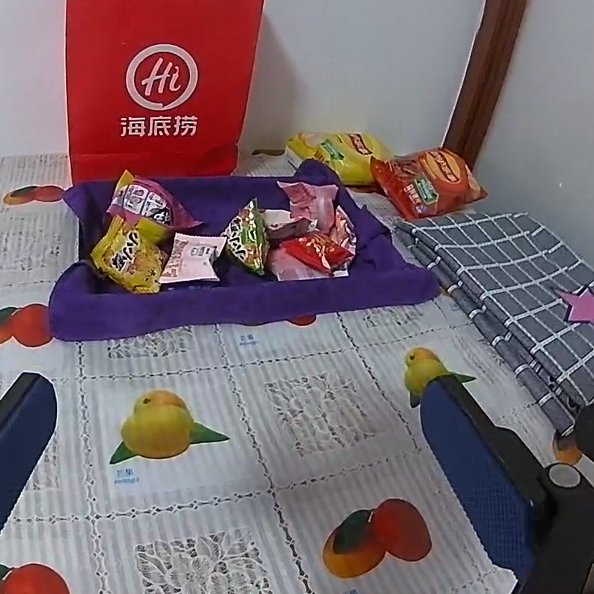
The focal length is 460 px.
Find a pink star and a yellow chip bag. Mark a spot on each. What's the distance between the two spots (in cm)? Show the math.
Pink star: at (586, 309), depth ≈ 45.3 cm
Yellow chip bag: at (131, 260), depth ≈ 40.8 cm
Offset in the image plane ≈ 53.3 cm
Depth offset = 45.3 − 40.8 = 4.5 cm
Straight-line distance = √(offset in the image plane² + depth offset²) = √(53.3² + 4.5²) = 53.5 cm
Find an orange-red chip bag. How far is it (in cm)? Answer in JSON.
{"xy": [423, 183], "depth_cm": 62.3}
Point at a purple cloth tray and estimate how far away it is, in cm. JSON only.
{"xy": [89, 309], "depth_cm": 36.9}
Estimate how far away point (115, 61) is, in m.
0.482
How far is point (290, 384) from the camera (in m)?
0.371
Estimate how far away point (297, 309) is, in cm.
43.1
